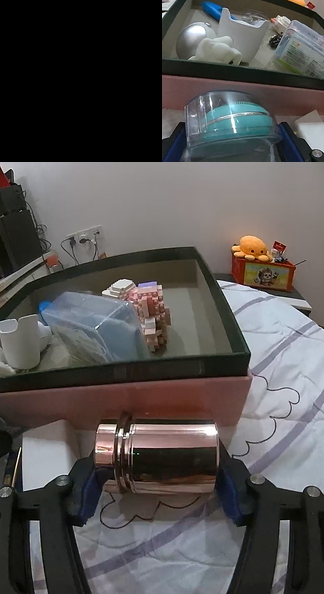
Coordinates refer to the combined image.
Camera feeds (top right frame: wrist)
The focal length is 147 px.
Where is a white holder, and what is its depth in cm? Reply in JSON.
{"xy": [242, 36], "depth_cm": 14.2}
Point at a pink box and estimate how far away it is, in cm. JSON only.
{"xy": [259, 96], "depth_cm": 11.3}
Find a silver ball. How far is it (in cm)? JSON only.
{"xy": [192, 40], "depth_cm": 12.4}
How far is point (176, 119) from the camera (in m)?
0.12
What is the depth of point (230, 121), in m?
0.09
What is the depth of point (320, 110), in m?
0.14
